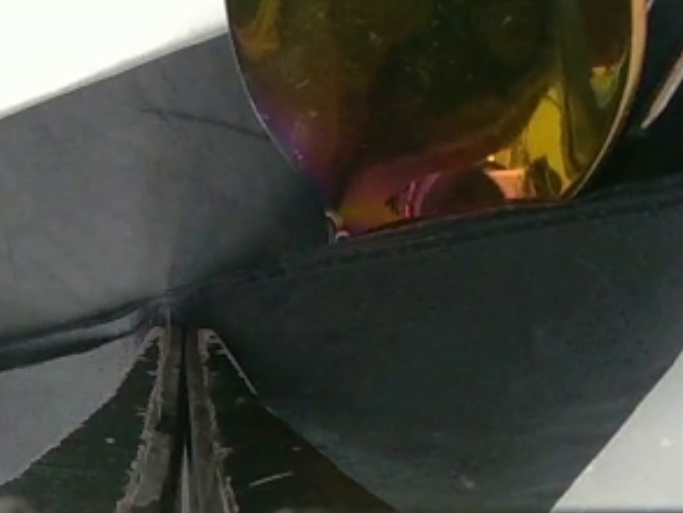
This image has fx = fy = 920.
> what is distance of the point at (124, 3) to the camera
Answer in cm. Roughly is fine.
The camera is 12 cm from the point at (124, 3).
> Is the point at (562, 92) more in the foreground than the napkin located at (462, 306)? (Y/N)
Y.
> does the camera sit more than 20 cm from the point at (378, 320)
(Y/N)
N.
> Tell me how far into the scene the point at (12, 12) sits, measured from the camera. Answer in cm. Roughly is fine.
About 13 cm.
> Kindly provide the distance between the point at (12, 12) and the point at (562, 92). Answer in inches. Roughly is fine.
3 in
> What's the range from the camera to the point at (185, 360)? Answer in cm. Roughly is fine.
Maybe 14 cm.
